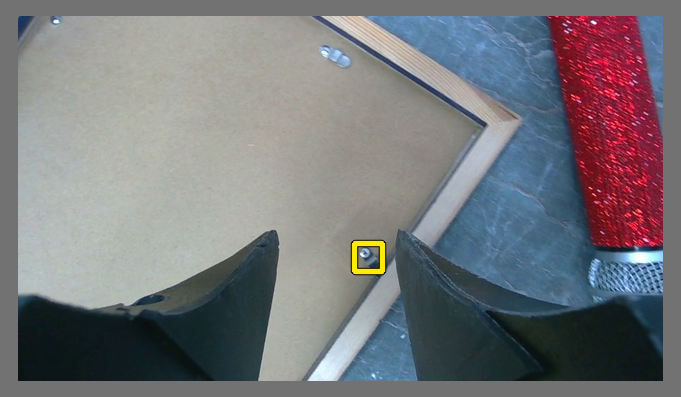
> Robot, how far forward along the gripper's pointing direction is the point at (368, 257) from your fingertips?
Approx. 24 millimeters
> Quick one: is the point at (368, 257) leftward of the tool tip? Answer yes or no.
No
